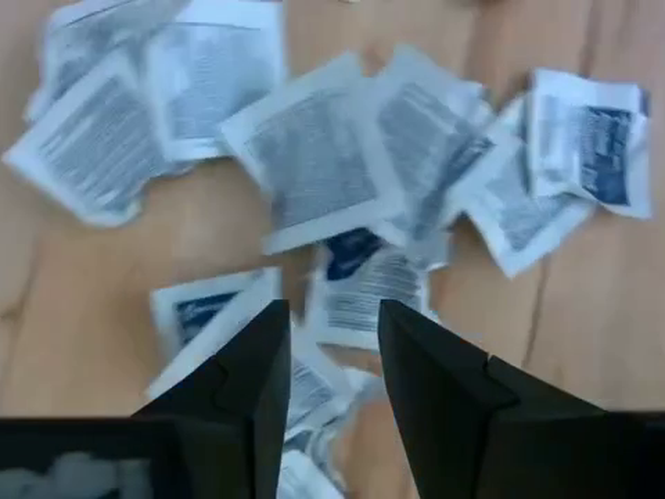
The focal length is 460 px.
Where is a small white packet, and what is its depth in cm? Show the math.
Pixel: (309, 151)
Opposite edges: (286, 86), (339, 233)
Size in the image = √((339 - 286)² + (233 - 86)²) = 156 px
Physical size ≈ 5.1 cm
Distance from the camera = focal length × physical size / size in the image = 460 × 5.1 / 156 = 15.0 cm
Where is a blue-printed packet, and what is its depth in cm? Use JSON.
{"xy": [589, 115], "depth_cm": 17.2}
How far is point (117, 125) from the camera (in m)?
0.139
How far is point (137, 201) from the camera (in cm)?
15.2
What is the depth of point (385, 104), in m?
0.151
